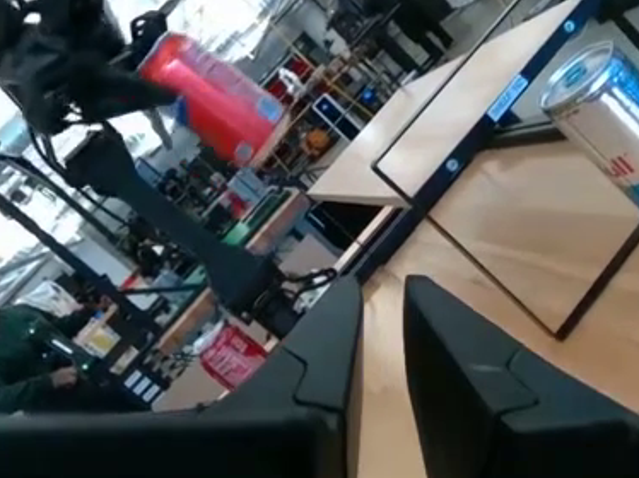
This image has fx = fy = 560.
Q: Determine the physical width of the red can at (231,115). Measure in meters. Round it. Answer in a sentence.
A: From the image, the width of the red can at (231,115) is estimated at 0.06 meters.
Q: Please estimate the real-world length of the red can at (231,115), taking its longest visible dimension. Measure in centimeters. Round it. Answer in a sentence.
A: Based on the photo, the length of the red can at (231,115) is estimated at 13 centimeters.
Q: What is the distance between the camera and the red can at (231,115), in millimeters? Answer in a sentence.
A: The z-distance from the camera to the red can at (231,115) is 452 millimeters.
